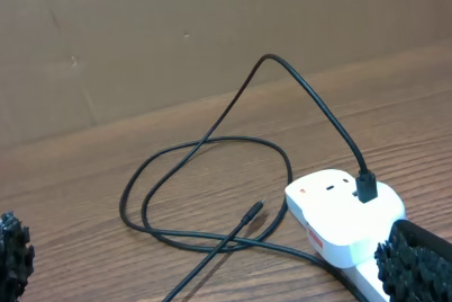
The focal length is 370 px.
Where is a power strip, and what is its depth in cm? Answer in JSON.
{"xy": [347, 224], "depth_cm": 25.4}
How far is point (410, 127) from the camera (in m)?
0.43
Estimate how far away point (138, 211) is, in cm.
40.7
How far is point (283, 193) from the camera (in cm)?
37.9
